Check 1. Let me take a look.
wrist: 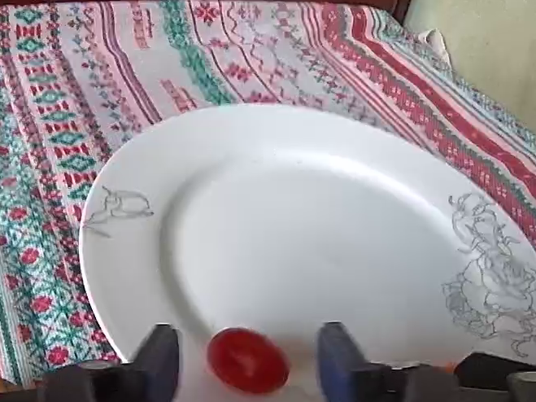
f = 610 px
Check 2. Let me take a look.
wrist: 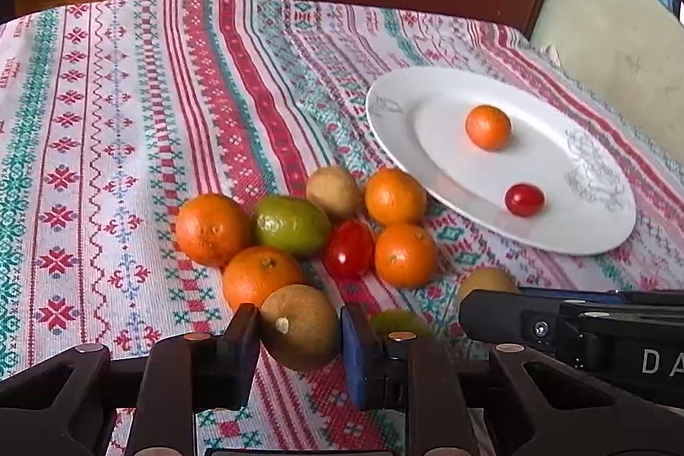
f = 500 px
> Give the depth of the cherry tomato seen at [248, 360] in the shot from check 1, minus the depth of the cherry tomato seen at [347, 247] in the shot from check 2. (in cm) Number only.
-3.0
